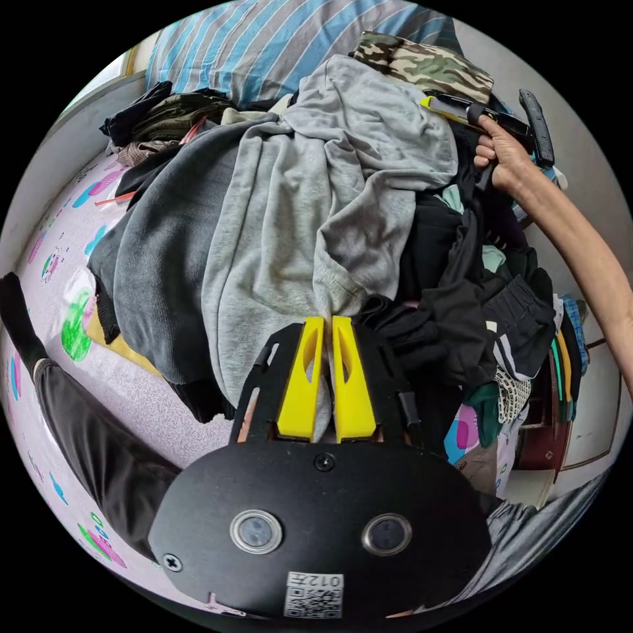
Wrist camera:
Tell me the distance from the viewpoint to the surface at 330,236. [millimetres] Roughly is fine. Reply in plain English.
The camera is 154 mm from the surface at 330,236.
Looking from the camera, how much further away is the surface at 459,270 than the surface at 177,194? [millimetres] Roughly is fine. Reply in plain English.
About 55 mm further away.
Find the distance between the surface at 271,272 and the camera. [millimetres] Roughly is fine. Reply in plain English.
Estimated at 144 mm.
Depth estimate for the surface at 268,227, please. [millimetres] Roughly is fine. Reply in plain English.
Its depth is about 143 mm.
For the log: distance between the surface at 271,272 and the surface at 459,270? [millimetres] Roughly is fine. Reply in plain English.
I get 218 mm.
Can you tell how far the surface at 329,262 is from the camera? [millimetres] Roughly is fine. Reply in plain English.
Its depth is about 143 mm.
